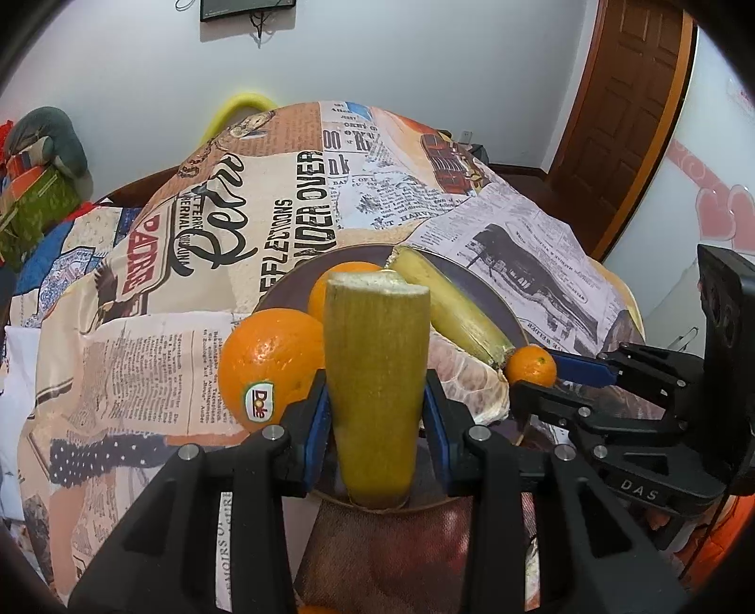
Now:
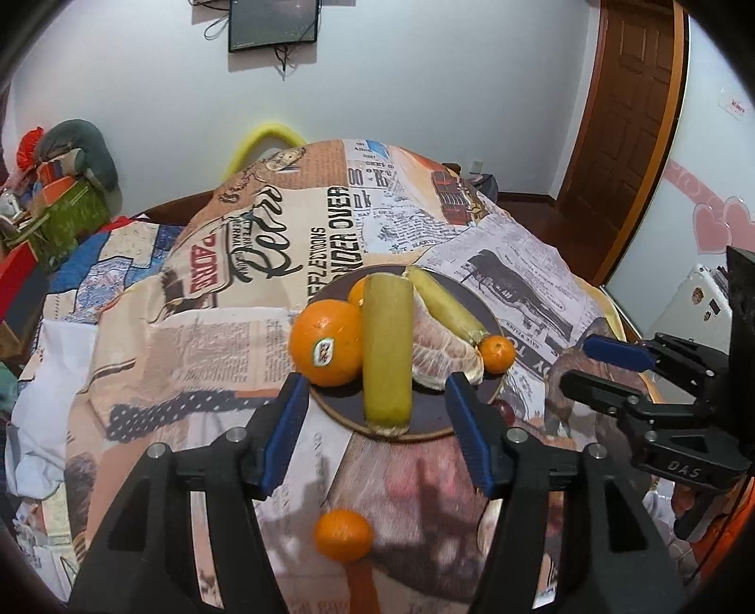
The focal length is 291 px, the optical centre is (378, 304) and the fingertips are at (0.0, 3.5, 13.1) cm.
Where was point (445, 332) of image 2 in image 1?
[457, 352]
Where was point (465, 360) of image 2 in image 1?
[487, 390]
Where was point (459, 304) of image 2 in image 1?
[470, 303]
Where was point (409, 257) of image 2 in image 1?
[397, 233]
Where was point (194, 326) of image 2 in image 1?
[120, 341]
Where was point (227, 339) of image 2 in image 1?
[154, 360]
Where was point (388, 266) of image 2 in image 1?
[368, 246]
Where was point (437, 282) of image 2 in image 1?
[437, 269]
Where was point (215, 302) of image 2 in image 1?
[145, 306]
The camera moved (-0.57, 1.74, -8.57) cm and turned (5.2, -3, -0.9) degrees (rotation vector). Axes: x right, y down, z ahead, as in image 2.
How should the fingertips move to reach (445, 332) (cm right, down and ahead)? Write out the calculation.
Same point in image 1: (457, 352)
Lens distortion: small
With the camera's turn undone = (457, 352) rotated by (-5.2, 3, 0.9) degrees = (474, 382)
Parallax in y = 382 - 332 = 50 px
Pixels from centre = 382 - 304 = 78 px
Depth = (focal length * move down - pixels from centre * move ahead) / parallax = (291 * 1.74 - 78 * (-8.57)) / 50 = (506.34 - (-668.46)) / 50 = 1174.8 / 50 = 23.5 cm
Right of the camera = (x - centre x) * depth / focal length = (445 - 378) * 23.5 / 291 = 5.4 cm
Down from the camera = (y - centre y) * depth / focal length = (332 - 304) * 23.5 / 291 = 2.3 cm
From the fingertips = (right, down, depth) - fingertips = (5.4, 2.3, 23.5) - (0.0, 3.5, 13.1) = (5.4, -1.2, 10.4) cm
Would closing now pinch that exact spot? no
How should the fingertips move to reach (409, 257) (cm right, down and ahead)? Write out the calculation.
Same point in image 1: (397, 233)
Lens distortion: small
With the camera's turn undone = (397, 233) rotated by (-5.2, 3, 0.9) degrees = (413, 261)
Parallax in x = 413 - 409 = 4 px, too small to triangulate
Estimated depth: about 37.7 cm
Right of the camera = (x - centre x) * depth / focal length = (409 - 378) * 37.7 / 291 = 4.0 cm
Down from the camera = (y - centre y) * depth / focal length = (257 - 304) * 37.7 / 291 = -6.1 cm
From the fingertips = (right, down, depth) - fingertips = (4.0, -6.1, 37.7) - (0.0, 3.5, 13.1) = (4.0, -9.6, 24.6) cm
Would closing now pinch that exact spot? no
